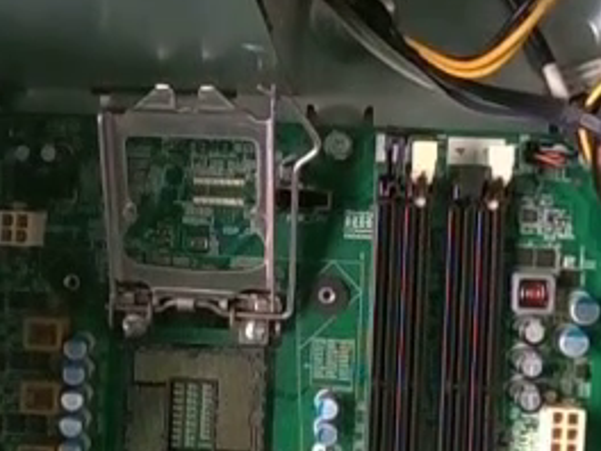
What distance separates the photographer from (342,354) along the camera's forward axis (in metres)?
0.26

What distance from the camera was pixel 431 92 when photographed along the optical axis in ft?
0.89

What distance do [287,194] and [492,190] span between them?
0.06 meters

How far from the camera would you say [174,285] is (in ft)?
0.85

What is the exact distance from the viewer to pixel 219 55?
206 millimetres

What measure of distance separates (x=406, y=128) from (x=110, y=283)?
0.10 metres

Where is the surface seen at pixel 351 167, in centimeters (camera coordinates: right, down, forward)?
(1.5, -1.7, 26.2)

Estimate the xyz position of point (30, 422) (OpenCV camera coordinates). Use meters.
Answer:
(-0.079, 0.058, 0.266)

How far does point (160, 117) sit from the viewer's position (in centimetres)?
23.6

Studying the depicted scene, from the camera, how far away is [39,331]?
261 mm

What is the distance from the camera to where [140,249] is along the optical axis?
26.4cm

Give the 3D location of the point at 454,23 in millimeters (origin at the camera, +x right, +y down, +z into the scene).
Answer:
(46, -61, 271)

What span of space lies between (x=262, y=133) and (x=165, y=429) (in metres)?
0.09

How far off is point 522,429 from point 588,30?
4.69 inches

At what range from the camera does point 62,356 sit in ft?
0.86

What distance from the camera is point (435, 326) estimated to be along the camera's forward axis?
25.6 cm

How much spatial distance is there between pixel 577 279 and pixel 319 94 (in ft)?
0.30
